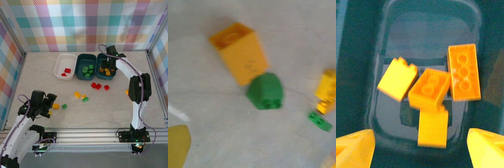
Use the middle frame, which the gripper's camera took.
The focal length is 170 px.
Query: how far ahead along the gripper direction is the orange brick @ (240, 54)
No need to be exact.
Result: 53 mm.
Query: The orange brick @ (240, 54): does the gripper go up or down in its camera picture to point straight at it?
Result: Up.
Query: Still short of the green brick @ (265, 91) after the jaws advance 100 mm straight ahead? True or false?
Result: False.
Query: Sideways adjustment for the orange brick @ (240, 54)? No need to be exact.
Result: Left by 25 mm.
